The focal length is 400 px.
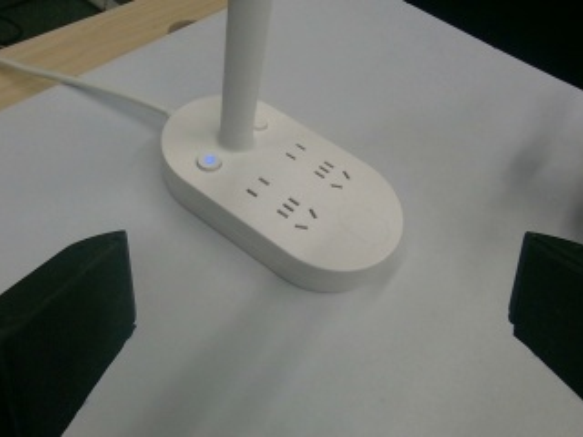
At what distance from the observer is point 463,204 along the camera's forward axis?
32.5 centimetres

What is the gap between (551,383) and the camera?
251mm

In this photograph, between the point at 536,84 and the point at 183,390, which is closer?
the point at 183,390

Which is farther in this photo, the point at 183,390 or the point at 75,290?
the point at 183,390

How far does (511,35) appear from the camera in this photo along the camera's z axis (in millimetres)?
591

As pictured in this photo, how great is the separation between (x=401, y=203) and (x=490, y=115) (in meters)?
0.175

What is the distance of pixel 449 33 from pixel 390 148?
242 mm

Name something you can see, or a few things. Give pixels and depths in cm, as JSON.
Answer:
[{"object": "post", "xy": [241, 73], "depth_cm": 22.0}]

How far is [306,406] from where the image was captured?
0.215 metres

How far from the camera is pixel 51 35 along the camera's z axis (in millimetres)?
379

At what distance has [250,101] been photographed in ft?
0.778

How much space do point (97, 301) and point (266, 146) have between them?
0.707ft

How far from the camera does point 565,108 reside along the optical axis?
438 mm

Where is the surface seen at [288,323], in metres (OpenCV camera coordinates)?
(-0.002, 0.063, 0.240)

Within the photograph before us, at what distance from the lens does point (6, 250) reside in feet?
0.759

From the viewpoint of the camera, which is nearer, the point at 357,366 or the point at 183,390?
the point at 183,390

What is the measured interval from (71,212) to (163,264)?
0.234ft

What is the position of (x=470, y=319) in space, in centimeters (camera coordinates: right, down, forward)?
(12.0, 6.8, 26.5)
